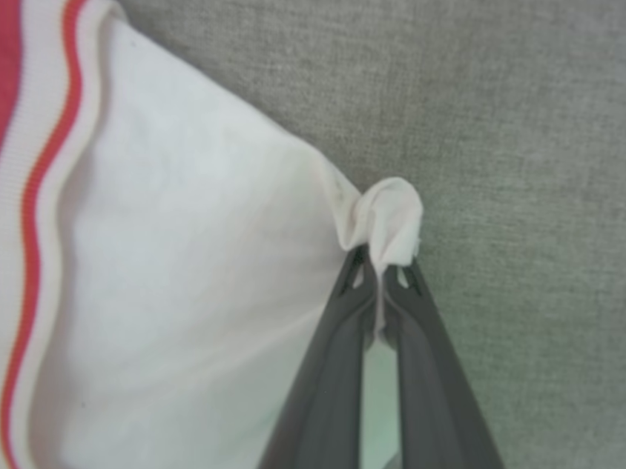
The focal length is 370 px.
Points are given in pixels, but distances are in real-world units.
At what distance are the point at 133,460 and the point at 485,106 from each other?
0.142 metres

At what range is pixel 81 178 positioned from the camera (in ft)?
0.326

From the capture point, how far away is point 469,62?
83mm

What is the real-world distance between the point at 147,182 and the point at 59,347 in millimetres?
53

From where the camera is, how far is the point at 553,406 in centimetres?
10.1

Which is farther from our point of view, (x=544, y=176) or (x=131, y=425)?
(x=131, y=425)

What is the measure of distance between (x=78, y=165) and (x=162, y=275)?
0.034 m

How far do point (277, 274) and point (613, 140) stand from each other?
3.91 inches

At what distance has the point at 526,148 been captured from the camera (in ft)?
0.283

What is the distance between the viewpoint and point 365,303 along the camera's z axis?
7.8cm

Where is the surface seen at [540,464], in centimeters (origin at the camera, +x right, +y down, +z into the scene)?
(7.3, 7.5, 10.6)

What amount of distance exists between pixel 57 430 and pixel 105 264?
0.179ft

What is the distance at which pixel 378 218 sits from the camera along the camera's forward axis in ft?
0.300

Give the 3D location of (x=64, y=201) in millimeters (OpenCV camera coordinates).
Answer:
(-62, -9, 101)

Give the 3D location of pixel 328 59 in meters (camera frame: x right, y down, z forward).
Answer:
(0.004, -0.042, 0.085)

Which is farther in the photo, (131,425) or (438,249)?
(131,425)

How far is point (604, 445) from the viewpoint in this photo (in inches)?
4.11

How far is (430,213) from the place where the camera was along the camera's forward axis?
9.1 centimetres

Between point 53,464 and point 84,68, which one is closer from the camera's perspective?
point 84,68

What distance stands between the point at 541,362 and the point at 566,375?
10mm

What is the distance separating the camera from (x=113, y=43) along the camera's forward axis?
90mm
